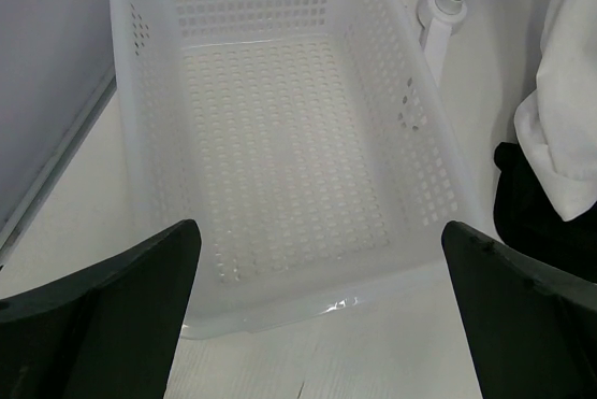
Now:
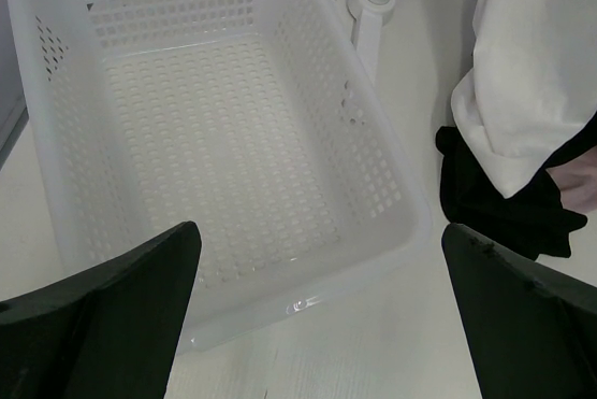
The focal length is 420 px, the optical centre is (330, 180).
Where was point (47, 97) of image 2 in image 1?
[134, 78]
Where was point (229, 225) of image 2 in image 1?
[283, 216]
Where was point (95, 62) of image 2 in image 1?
[174, 50]
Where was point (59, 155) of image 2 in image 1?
[140, 132]
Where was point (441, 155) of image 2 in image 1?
[499, 171]
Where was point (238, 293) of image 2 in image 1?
[286, 283]
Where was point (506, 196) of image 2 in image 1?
[565, 219]
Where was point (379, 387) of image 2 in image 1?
[414, 395]
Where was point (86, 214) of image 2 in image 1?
[157, 190]
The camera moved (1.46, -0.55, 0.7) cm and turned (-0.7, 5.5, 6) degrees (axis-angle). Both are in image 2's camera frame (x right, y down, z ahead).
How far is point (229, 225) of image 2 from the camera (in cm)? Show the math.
Match in image 1: (283, 216)
Lens distortion: small
Corrected for the turn = (283, 216) rotated by (0.7, -5.5, -6) degrees = (246, 218)
Parallax in x = 246 - 229 = 17 px
Pixels from centre = 246 - 330 = -84 px
Depth = (focal length · move right - pixels from centre · move ahead) / parallax = (420 · 1.46 - (-84) · 0.7) / 17 = (613.2 - (-58.8)) / 17 = 672 / 17 = 39.5 cm
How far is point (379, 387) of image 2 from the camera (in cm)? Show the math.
Match in image 1: (414, 395)
Lens distortion: small
Corrected for the turn = (414, 395) rotated by (0.7, -5.5, -6) degrees = (394, 377)
Parallax in x = 394 - 379 = 15 px
Pixels from centre = 394 - 330 = 64 px
Depth = (focal length · move right - pixels from centre · move ahead) / parallax = (420 · 1.46 - 64 · 0.7) / 15 = (613.2 - 44.8) / 15 = 568.4 / 15 = 37.9 cm
